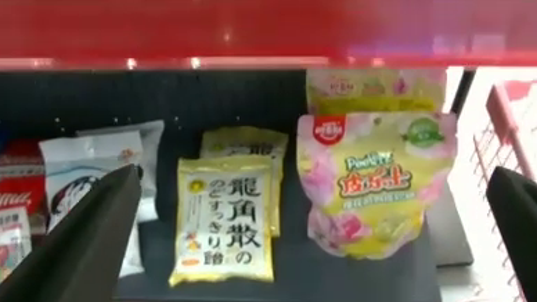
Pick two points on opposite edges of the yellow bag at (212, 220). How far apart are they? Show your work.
Physical span ≈ 12.3 cm
Edges: (178, 221), (271, 220)
Span in pixels = √((271 − 178)² + (221 − 220)²) = 93 px
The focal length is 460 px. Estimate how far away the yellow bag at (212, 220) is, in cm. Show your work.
Distance from the camera = focal length × physical span / span in pixels = 460 × 12.3 / 93 = 60.8 cm
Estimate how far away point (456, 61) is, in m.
0.23
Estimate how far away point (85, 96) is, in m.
0.68
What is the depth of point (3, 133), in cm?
73.3
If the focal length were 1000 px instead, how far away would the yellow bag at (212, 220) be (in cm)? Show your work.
Distance from the camera = focal length × physical span / span in pixels = 1000 × 12.3 / 93 = 132.3 cm
